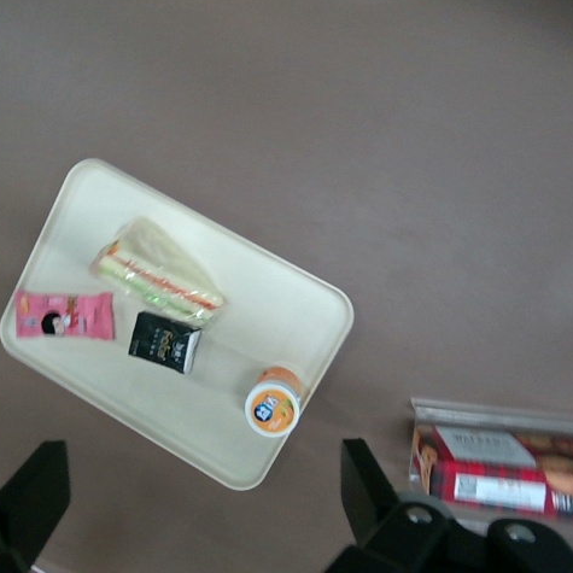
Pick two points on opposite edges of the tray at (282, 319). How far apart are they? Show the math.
True size ≈ 26.9 cm
Edges: (118, 418), (222, 227)
Apparent size = sqrt((222 - 118)^2 + (418 - 227)^2) = 217 px
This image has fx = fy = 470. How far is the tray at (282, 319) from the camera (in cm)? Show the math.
Distance = focal length * true size / apparent size = 470 * 26.9 / 217 = 58.3 cm
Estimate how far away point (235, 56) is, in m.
0.53
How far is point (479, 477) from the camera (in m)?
0.40
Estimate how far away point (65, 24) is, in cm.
56.6
